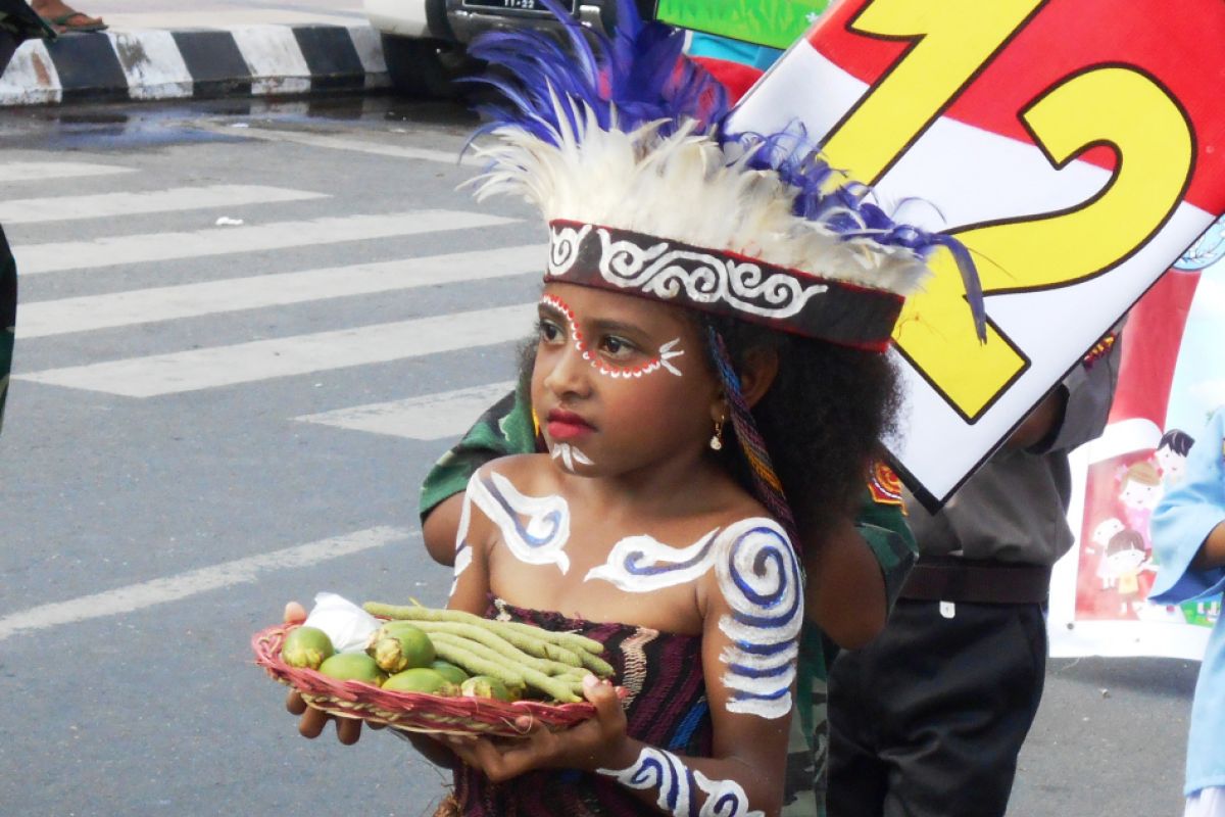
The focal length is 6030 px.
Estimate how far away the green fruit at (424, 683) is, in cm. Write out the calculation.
Endpoints: (383, 681), (458, 690)
Real size ~ 5.1 cm
Size in the image = sqrt((458 - 383)**2 + (690 - 681)**2) = 76 px
Distance from the camera = focal length * real size / size in the image = 6030 * 5.1 / 76 = 404.6 cm
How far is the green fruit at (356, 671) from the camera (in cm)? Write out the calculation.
Endpoints: (319, 667), (386, 678)
Real size ~ 4.6 cm
Size in the image = sqrt((386 - 319)**2 + (678 - 667)**2) = 68 px
Distance from the camera = focal length * real size / size in the image = 6030 * 4.6 / 68 = 407.9 cm
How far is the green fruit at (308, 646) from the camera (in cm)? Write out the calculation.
Endpoints: (280, 649), (334, 649)
Real size ~ 3.7 cm
Size in the image = 334 - 280 = 54 px
Distance from the camera = focal length * real size / size in the image = 6030 * 3.7 / 54 = 413.2 cm
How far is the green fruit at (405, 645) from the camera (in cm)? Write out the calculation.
Endpoints: (367, 650), (434, 650)
Real size ~ 4.6 cm
Size in the image = 434 - 367 = 67 px
Distance from the camera = focal length * real size / size in the image = 6030 * 4.6 / 67 = 414.0 cm
